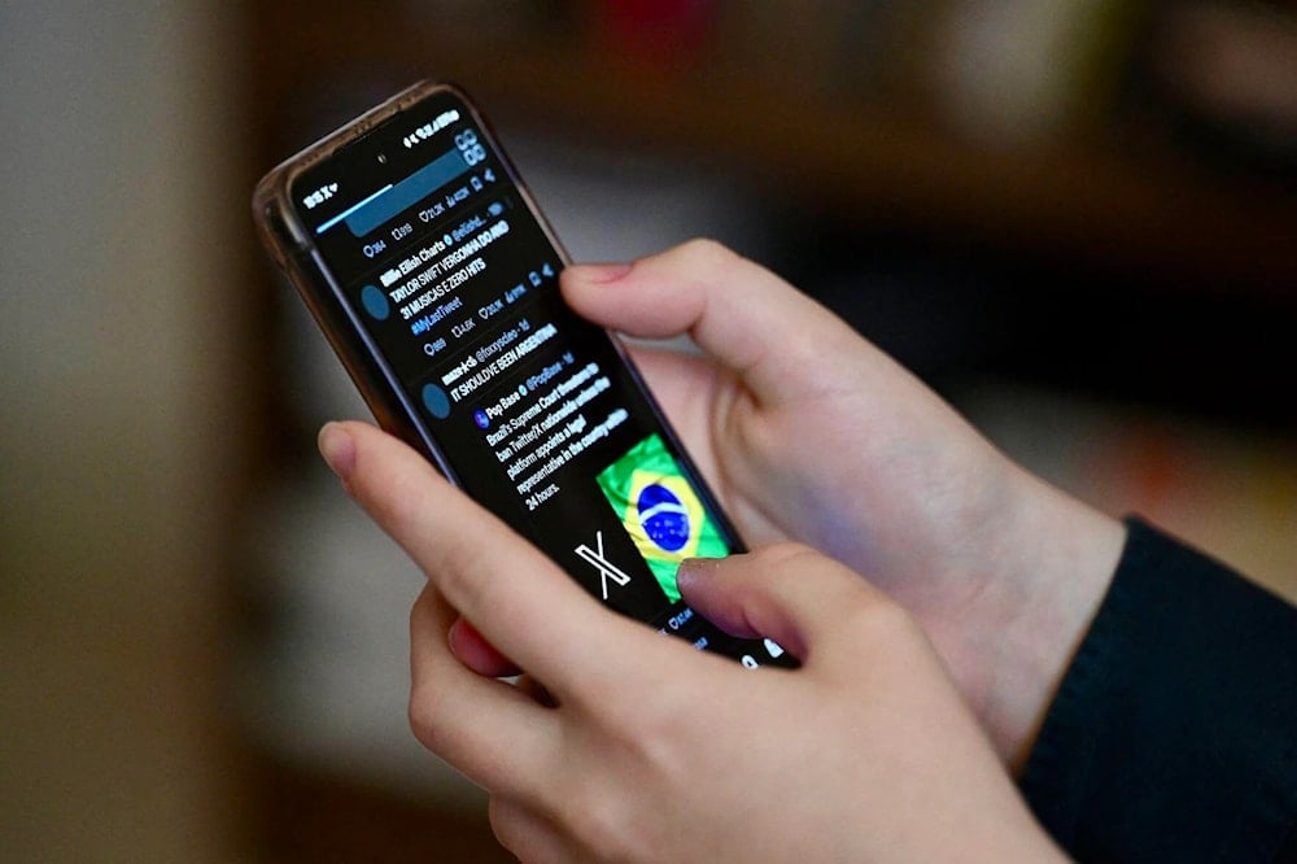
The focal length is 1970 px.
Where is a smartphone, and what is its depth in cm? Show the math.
Location: (492, 352)
Opposite edges: (326, 139), (746, 663)
Span in pixels = sqrt((746 - 326)^2 + (663 - 139)^2) = 672 px
Real span: about 13.8 cm
Distance = focal length * real span / span in pixels = 1970 * 13.8 / 672 = 40.5 cm
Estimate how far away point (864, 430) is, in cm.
44.2
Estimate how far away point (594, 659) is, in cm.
33.4
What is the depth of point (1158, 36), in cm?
55.6
